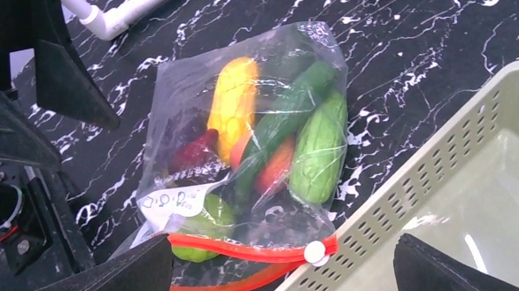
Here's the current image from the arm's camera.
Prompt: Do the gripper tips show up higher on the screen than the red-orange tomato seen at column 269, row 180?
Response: no

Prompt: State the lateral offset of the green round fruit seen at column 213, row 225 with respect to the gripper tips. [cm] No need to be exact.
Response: 6 cm left

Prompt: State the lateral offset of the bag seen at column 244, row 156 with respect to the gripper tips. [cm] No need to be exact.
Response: 3 cm left

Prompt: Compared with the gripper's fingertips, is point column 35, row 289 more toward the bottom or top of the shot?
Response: bottom

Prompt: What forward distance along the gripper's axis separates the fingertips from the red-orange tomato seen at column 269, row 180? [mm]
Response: around 142 mm

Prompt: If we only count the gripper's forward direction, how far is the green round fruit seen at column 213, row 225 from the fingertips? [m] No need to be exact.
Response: around 0.10 m

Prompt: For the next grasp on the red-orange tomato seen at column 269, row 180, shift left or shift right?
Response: left

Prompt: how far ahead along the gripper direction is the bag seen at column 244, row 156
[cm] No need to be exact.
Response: around 16 cm

